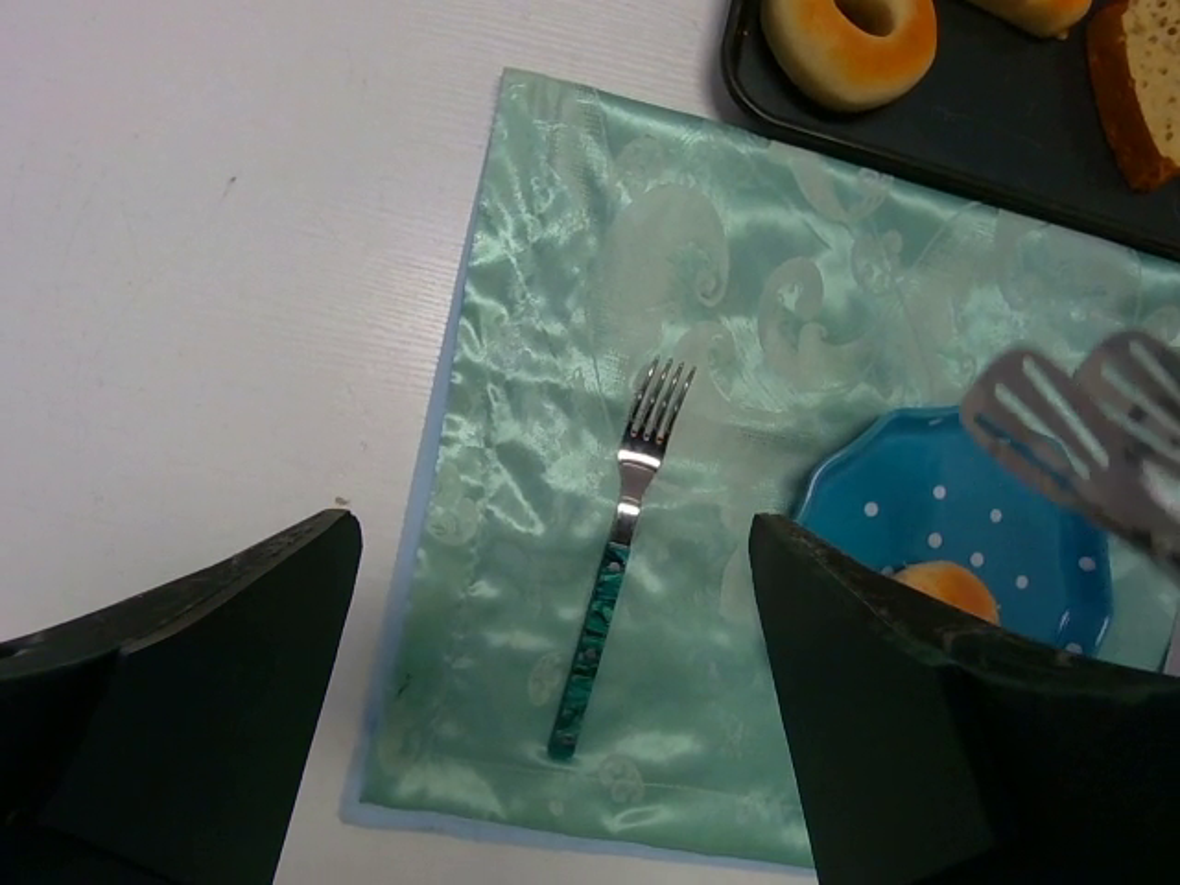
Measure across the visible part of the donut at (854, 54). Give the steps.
Actual span ~ 8.2 cm
Edge pixels: (775, 56), (933, 56)
Apparent span = 933 - 775 = 158 px
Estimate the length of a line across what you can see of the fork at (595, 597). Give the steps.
Actual span ~ 21.3 cm
Edge pixels: (547, 750), (671, 362)
Apparent span = sqrt((671 - 547)**2 + (750 - 362)**2) = 407 px
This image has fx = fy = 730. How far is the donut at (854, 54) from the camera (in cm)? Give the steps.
Distance = focal length * actual span / apparent span = 730 * 8.2 / 158 = 37.9 cm
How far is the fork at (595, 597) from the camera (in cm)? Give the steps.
Distance = focal length * actual span / apparent span = 730 * 21.3 / 407 = 38.2 cm
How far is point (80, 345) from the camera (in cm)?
35.1
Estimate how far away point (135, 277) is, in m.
0.354
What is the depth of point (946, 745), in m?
0.073
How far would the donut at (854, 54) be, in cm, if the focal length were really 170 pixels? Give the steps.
Distance = focal length * actual span / apparent span = 170 * 8.2 / 158 = 8.8 cm
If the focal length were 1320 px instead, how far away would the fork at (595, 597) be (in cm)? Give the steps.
Distance = focal length * actual span / apparent span = 1320 * 21.3 / 407 = 69.1 cm
